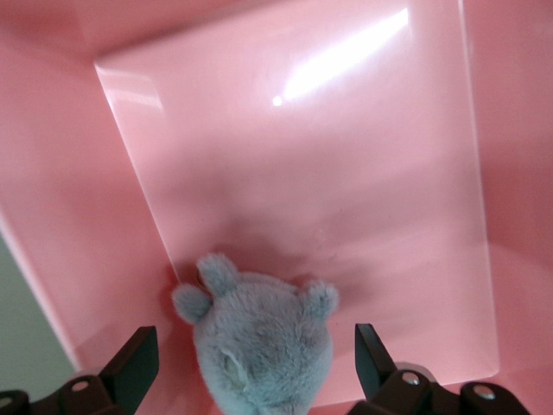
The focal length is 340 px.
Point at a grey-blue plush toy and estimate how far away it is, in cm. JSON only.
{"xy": [263, 343], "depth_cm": 19.1}
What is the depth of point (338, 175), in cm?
22.1
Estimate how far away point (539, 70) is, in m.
0.143
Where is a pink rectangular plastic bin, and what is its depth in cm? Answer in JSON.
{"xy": [358, 144], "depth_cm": 21.4}
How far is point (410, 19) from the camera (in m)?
0.191
